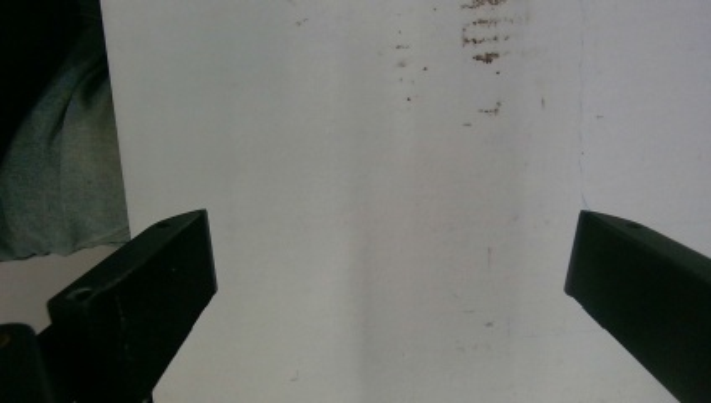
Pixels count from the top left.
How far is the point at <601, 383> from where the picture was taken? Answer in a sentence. The distance from the camera to the point at <601, 383> is 256 mm.
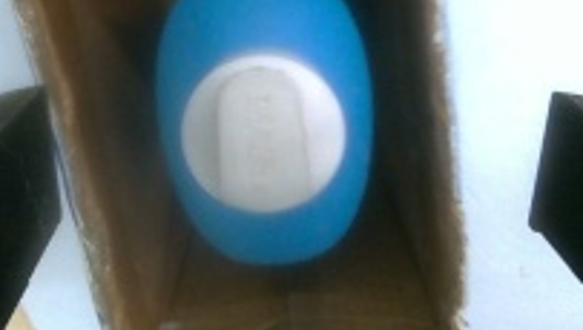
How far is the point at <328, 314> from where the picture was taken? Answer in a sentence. The distance from the camera to the point at <328, 314> is 203 mm.
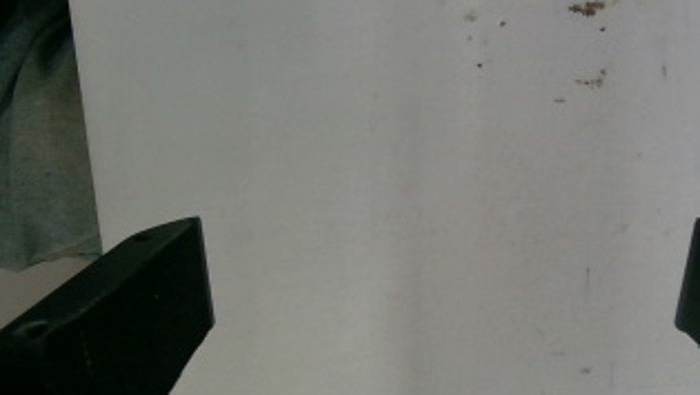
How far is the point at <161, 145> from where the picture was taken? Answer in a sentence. The distance from the camera to the point at <161, 145> is 238 mm.
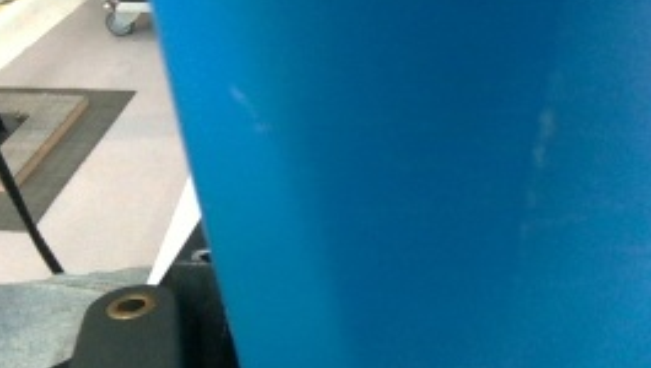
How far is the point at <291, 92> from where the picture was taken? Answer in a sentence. The distance from the camera to the point at <291, 92> is 39 mm.
